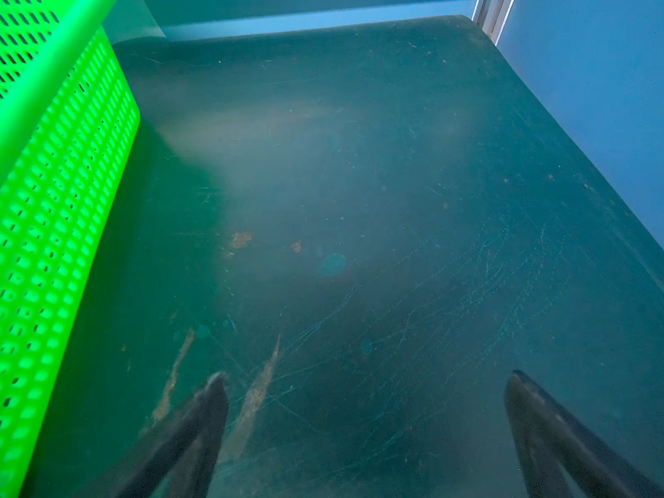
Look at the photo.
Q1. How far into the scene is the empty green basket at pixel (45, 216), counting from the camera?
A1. 171mm

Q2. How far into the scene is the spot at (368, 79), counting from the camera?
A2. 292mm

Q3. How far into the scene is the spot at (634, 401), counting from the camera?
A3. 142mm

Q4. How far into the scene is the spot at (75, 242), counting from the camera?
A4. 192mm

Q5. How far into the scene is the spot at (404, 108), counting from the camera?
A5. 266mm

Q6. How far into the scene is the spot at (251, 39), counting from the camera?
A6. 342mm

